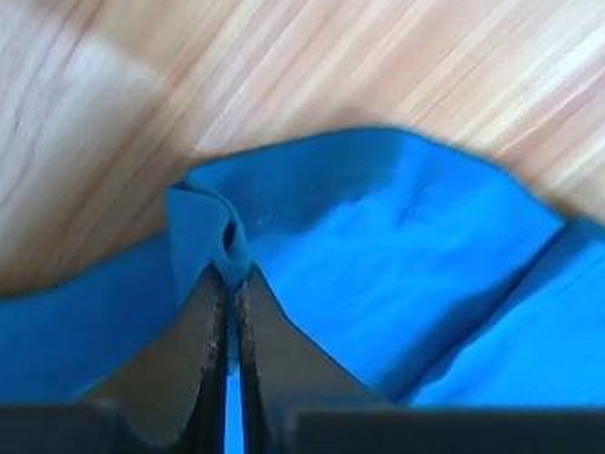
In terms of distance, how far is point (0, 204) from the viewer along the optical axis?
0.173 meters

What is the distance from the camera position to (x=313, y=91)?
0.175 m

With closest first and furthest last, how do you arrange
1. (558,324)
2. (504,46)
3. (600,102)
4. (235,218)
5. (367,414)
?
(367,414) < (235,218) < (504,46) < (600,102) < (558,324)

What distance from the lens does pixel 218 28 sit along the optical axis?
0.157 m

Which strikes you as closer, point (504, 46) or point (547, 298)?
point (504, 46)

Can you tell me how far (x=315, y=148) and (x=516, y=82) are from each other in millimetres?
56

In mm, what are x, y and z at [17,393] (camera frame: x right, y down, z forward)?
(-88, 51, 212)

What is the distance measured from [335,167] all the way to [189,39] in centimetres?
5.3

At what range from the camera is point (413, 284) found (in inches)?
9.05

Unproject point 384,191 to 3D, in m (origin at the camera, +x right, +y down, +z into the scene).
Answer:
(0.022, -0.010, 0.193)

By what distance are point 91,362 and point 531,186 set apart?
0.469 ft

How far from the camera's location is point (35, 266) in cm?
18.9

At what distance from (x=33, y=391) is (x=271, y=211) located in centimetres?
9.5

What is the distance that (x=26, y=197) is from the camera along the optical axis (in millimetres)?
173

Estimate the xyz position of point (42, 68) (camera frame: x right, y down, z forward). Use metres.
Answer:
(-0.058, -0.036, 0.152)

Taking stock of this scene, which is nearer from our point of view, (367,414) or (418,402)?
(367,414)

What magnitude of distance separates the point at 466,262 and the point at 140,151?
4.35 inches

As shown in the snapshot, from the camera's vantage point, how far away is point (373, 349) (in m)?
0.249

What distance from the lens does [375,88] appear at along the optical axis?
0.586 feet

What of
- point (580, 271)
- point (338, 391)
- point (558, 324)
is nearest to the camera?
point (338, 391)

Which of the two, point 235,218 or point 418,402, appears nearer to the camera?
point 235,218

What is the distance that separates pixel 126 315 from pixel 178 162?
52 millimetres

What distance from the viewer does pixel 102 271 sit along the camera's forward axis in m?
0.193
